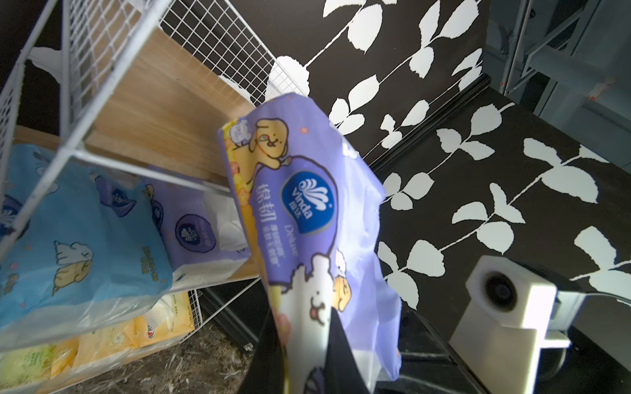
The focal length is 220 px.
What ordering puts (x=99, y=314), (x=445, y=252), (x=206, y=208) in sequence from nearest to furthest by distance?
(x=99, y=314) → (x=206, y=208) → (x=445, y=252)

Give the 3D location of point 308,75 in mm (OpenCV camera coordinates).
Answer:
(-3, -228, 464)

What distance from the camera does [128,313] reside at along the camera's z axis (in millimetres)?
174

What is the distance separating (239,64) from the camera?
1.298 ft

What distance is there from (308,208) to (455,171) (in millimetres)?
758

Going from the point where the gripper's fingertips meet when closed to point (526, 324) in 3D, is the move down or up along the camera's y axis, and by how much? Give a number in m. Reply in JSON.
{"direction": "down", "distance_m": 0.020}

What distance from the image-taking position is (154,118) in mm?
128

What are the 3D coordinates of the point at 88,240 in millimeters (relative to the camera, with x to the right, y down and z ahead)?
(-172, 36, 172)

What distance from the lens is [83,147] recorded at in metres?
0.097

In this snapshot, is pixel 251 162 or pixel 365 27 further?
pixel 365 27

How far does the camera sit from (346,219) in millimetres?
105

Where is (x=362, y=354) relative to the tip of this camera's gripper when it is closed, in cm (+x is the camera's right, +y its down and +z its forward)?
(2.4, 2.0, 0.7)

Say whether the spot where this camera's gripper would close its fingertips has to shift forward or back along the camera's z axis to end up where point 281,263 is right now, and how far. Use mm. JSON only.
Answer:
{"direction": "back", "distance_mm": 18}

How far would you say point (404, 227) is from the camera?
71.9 centimetres

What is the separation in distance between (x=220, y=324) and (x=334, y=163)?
0.574 meters

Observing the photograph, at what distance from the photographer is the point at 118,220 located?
0.204 m

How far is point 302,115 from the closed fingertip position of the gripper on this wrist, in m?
0.083

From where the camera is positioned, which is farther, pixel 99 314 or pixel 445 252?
pixel 445 252

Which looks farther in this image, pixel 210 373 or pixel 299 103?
pixel 210 373

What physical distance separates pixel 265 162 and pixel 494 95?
2.905 feet

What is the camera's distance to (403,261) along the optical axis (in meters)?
0.693

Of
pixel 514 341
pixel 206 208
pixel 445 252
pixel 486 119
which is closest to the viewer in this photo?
pixel 514 341

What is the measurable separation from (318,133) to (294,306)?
0.211 feet

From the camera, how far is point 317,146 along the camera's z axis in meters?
0.094

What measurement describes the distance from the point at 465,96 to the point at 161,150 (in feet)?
2.876

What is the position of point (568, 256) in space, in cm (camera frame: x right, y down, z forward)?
(60.1, 14.2, 51.3)

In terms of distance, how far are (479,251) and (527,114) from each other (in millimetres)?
395
